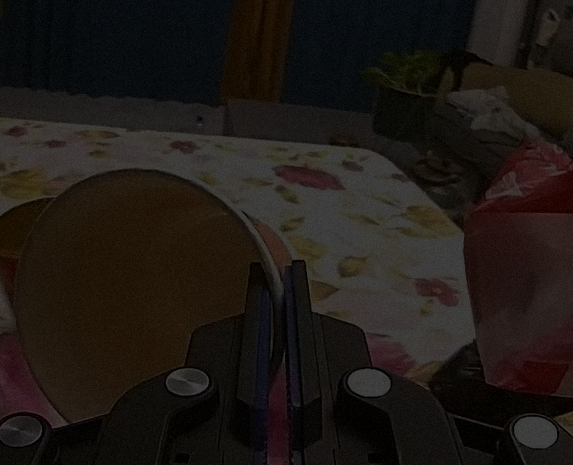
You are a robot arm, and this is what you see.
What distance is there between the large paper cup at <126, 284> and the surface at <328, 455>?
9 cm.
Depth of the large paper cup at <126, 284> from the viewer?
15 cm.
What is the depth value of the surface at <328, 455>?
8 cm.
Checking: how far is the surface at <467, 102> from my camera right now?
256 cm.
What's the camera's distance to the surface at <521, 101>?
268 cm.
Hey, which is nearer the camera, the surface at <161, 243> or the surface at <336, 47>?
The surface at <161, 243>.
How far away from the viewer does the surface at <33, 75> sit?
305 cm.
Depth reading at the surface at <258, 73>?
333 cm.
